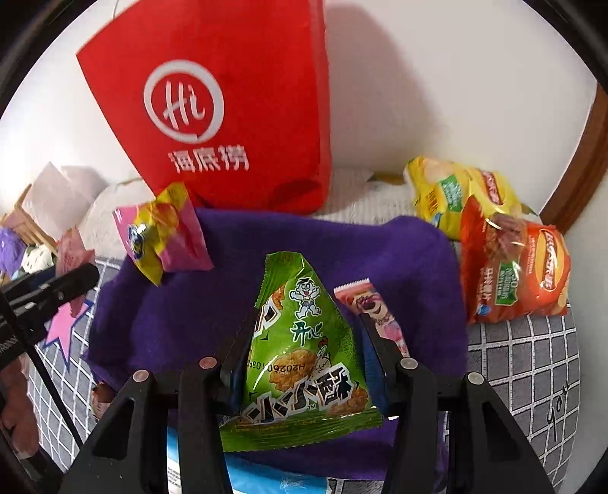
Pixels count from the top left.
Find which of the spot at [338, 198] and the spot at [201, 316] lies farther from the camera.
The spot at [338, 198]

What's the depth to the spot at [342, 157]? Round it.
31 centimeters

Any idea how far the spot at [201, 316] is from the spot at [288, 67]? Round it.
22 centimeters

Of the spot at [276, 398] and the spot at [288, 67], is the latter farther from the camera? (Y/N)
Y

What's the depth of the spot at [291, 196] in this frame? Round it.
23 centimeters

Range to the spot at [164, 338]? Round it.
19 centimeters

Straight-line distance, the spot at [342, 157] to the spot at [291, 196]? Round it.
13 centimeters

